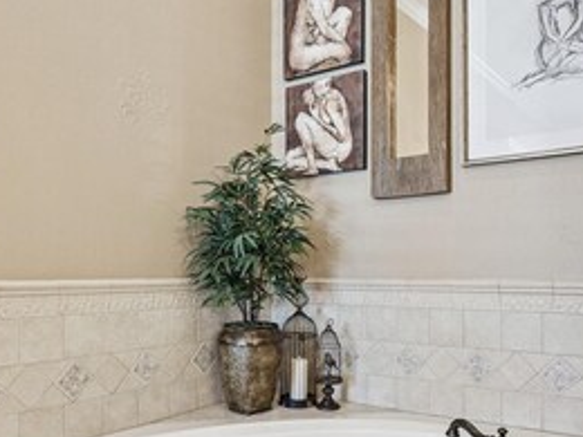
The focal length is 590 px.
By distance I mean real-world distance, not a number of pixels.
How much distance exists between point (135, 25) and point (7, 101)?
62 cm

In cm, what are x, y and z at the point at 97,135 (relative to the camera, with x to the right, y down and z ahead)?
(-68, -27, 219)

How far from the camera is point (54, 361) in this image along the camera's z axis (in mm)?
1955

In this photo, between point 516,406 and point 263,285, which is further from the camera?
point 263,285

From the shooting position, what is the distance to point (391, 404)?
237 centimetres

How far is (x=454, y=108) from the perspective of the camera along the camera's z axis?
2381 mm

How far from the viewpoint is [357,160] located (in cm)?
259

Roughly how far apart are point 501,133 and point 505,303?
65cm

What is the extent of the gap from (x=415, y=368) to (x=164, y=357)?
1014mm

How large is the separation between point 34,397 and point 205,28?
164cm

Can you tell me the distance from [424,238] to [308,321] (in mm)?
625

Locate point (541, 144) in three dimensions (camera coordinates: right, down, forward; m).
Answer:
(0.92, -0.26, 2.13)

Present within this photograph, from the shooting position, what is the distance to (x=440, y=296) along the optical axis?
2.32 meters

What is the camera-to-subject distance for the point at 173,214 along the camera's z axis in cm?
242

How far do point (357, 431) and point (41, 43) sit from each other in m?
1.70

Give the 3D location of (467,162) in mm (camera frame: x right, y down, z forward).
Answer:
(698, -204, 2307)

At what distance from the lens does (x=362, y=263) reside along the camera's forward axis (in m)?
2.56

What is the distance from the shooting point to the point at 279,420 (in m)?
2.15

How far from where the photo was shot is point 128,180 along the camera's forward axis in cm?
227

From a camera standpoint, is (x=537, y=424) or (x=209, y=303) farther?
(x=209, y=303)
